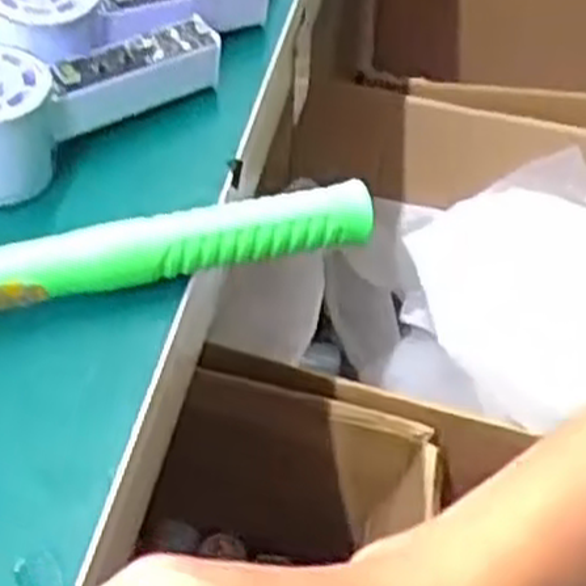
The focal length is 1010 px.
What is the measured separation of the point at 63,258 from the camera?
441mm

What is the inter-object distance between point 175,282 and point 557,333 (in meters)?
0.603

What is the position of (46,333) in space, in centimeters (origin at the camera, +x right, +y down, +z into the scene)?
(-10.8, 1.8, 43.9)

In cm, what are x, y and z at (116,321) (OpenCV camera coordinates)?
(-7.8, 1.3, 44.5)

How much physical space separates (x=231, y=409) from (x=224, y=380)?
0.049 metres

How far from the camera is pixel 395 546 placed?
336 mm

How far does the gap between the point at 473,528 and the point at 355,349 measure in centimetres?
81.4

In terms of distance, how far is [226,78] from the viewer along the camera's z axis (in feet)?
1.837

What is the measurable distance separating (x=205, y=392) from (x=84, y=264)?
43.0 cm

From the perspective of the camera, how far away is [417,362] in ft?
3.467

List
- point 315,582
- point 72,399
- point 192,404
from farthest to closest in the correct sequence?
point 192,404 → point 72,399 → point 315,582

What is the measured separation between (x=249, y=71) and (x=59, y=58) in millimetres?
107

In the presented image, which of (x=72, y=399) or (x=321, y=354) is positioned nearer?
(x=72, y=399)

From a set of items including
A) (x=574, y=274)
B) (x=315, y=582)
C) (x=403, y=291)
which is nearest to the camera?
(x=315, y=582)

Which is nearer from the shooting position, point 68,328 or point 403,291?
point 68,328

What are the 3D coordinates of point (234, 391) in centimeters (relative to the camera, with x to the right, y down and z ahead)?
(-4.9, 8.3, 84.7)

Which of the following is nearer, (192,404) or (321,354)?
(192,404)

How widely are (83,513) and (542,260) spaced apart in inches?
27.19

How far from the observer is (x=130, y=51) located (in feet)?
1.709

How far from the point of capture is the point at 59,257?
1.445ft

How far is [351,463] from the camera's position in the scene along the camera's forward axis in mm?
827

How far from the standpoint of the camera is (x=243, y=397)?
2.780 ft

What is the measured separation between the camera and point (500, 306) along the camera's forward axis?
98.0cm
